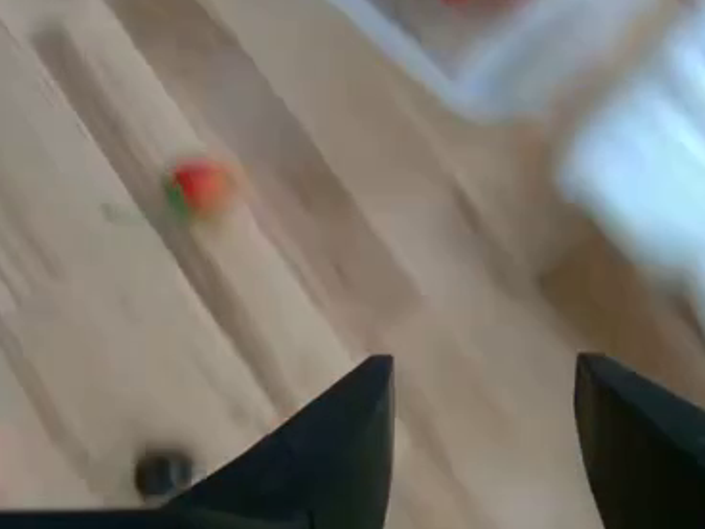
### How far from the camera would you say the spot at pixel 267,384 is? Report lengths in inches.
Approximately 11.8 in.

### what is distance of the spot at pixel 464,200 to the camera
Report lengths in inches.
Roughly 11.3 in.

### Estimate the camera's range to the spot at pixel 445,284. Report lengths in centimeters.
Estimated at 28.6 cm.

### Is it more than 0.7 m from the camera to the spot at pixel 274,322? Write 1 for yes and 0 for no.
0

